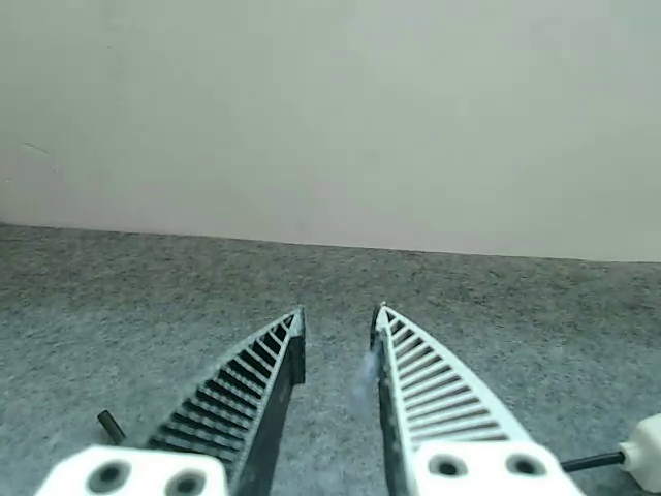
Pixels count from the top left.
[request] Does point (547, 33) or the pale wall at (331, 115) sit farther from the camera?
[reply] the pale wall at (331, 115)
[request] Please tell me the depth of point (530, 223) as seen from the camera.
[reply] 35.9 centimeters
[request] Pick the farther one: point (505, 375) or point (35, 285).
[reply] point (35, 285)
